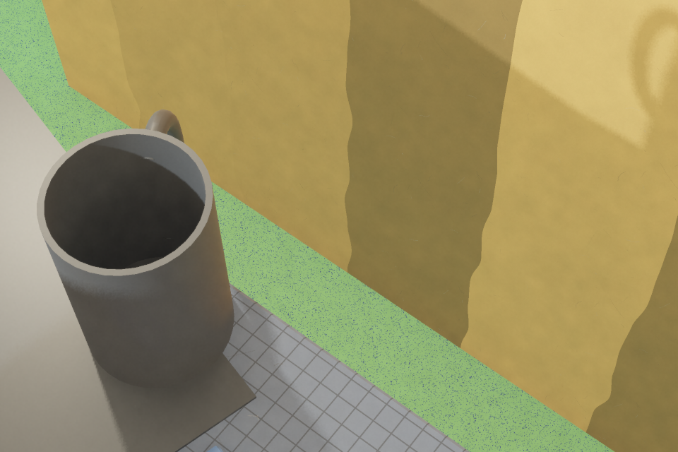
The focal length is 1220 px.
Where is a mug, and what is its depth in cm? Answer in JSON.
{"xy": [135, 224], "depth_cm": 59.2}
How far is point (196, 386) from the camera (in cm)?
58.7
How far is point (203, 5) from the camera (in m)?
1.179
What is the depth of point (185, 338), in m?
0.554
